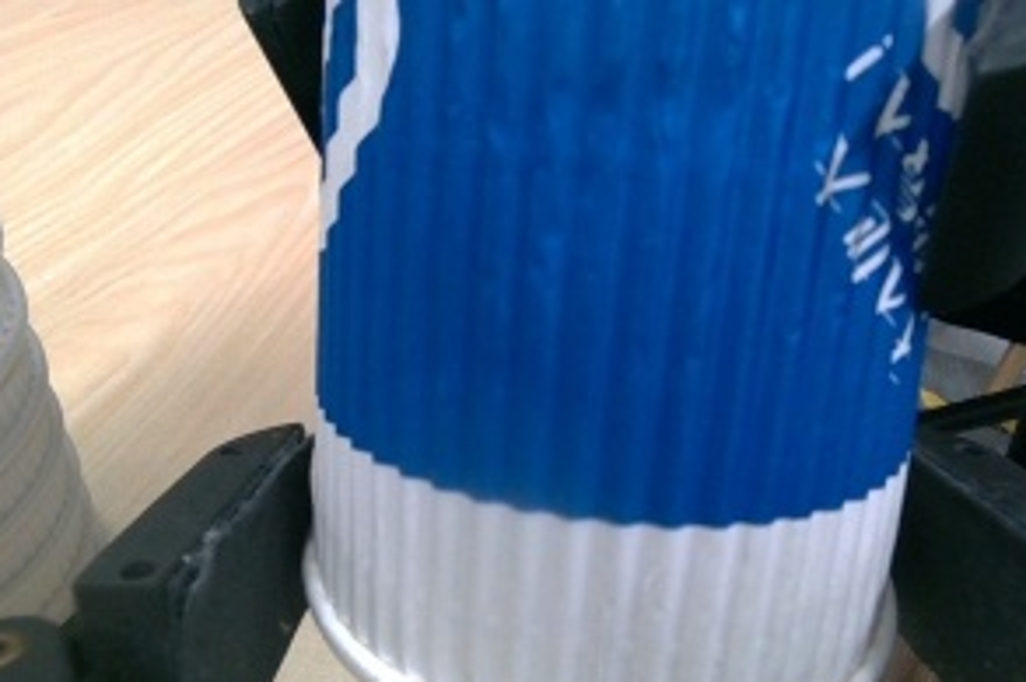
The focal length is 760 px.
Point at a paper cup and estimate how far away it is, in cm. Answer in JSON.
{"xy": [628, 180], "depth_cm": 5.0}
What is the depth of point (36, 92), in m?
0.346
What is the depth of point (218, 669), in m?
0.067
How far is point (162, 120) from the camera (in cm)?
35.0
